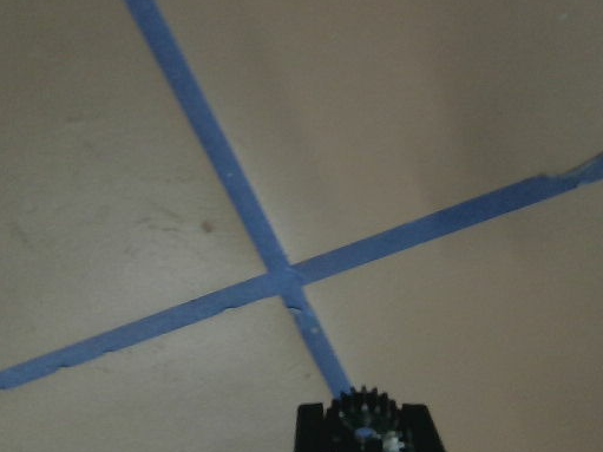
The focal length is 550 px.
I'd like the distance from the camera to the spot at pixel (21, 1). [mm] Approximately 196 mm
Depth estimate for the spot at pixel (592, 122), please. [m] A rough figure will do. Approximately 0.18 m
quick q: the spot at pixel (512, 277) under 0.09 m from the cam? No
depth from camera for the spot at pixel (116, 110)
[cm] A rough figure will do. Approximately 21 cm
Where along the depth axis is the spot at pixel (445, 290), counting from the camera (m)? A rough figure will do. Approximately 0.21 m
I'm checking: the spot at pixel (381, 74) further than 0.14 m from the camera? Yes
